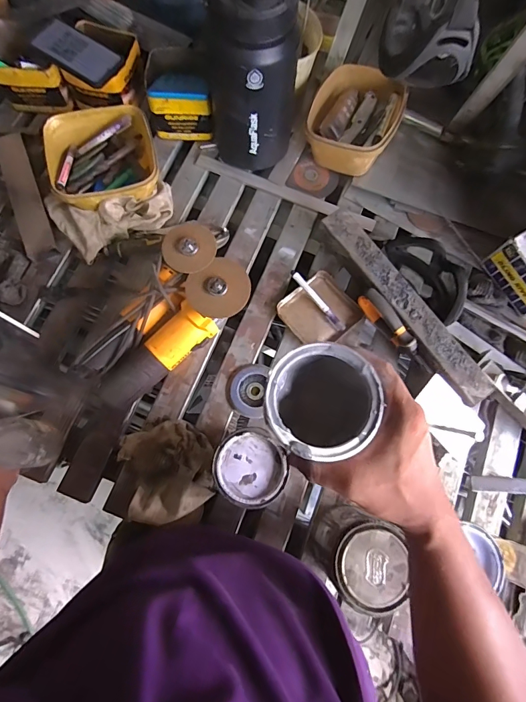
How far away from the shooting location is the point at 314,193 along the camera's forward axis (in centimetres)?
75.1

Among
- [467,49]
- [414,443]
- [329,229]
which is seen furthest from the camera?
[329,229]

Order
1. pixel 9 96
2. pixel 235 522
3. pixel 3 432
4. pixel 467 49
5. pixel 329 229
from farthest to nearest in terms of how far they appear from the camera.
pixel 9 96 > pixel 329 229 > pixel 235 522 > pixel 3 432 > pixel 467 49

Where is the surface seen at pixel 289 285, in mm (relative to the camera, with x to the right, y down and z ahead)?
(48, -119, 706)

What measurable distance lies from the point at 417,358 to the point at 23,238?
2.284 ft

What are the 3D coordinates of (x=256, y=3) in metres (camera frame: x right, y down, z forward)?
(-0.008, -0.429, 0.482)

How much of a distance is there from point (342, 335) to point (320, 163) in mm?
326

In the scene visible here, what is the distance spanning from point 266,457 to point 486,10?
0.781m

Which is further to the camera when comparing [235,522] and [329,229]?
[329,229]

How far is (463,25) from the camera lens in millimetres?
363

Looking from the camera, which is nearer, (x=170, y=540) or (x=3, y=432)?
(x=170, y=540)

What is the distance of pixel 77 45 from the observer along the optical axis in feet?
2.164

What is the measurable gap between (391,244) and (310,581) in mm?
542

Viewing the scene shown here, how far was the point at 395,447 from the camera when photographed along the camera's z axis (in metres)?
0.330

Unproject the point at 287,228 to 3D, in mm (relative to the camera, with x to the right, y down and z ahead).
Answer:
(45, -229, 726)

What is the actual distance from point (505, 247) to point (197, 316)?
0.530 m

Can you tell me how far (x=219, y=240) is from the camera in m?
0.699

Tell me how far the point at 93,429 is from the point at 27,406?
12.3 cm

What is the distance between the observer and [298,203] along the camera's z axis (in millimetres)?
742

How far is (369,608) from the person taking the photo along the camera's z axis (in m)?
0.455

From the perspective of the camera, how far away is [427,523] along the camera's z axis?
1.068 ft

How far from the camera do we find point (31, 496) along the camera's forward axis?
1349 mm

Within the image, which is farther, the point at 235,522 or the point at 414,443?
the point at 235,522
